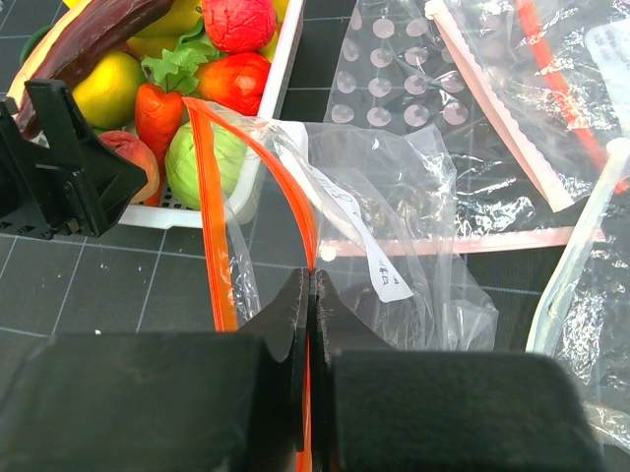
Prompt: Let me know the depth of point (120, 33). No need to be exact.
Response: 327 mm.

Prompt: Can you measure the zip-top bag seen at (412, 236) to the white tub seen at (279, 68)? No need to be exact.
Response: 193 mm.

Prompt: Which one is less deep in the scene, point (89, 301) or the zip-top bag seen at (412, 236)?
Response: The zip-top bag seen at (412, 236).

